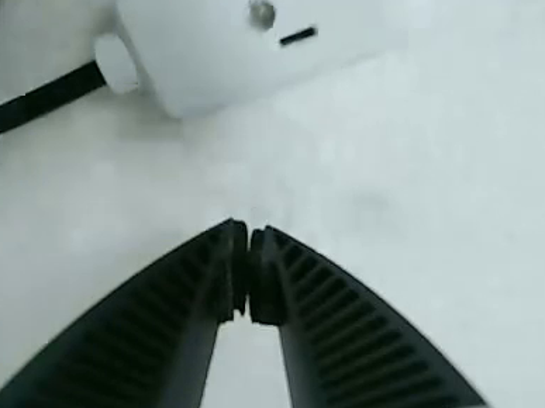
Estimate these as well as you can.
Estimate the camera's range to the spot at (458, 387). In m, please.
Around 0.09 metres.
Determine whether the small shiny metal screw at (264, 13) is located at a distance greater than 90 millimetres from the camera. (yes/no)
Yes.
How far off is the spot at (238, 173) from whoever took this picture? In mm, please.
Around 153 millimetres.
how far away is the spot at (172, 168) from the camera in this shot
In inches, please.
Around 6 inches.
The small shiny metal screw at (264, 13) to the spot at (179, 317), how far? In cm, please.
Around 6 centimetres.
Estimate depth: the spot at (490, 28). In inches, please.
Around 5 inches.
